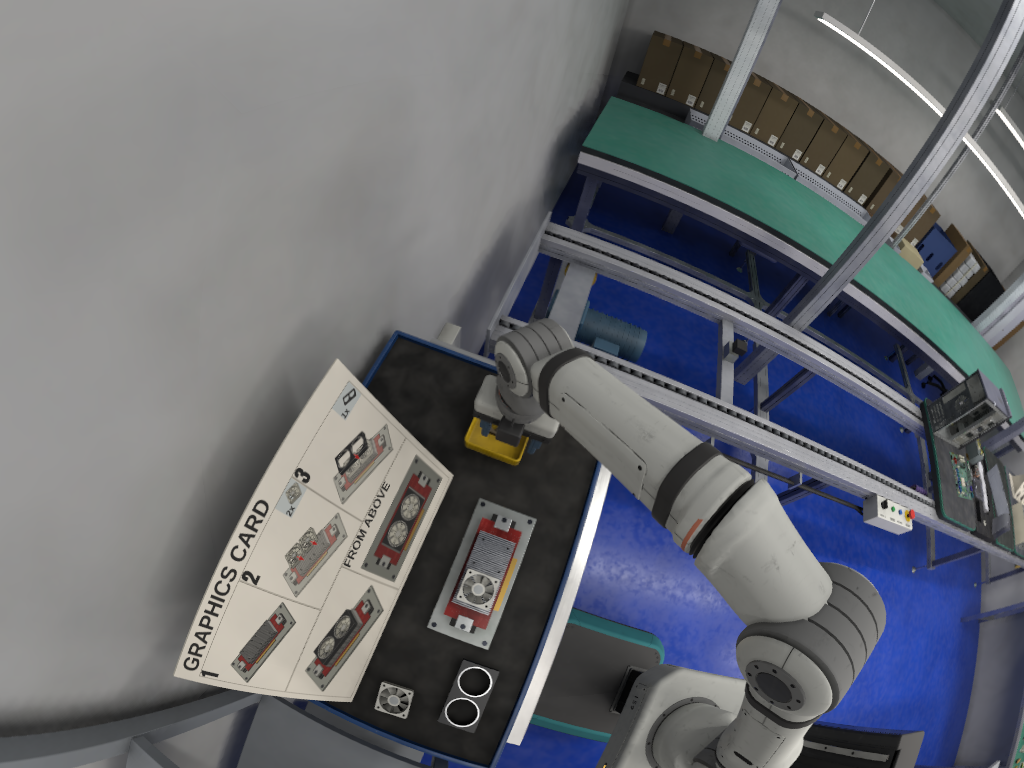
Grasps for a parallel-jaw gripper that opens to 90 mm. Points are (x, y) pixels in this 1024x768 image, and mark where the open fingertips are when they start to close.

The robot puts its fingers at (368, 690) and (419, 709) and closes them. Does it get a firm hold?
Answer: Yes

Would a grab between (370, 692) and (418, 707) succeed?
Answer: Yes

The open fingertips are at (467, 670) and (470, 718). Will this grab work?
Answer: No

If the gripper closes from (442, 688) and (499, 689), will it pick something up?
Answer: Yes

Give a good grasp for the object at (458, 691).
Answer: [[443, 686], [494, 703]]

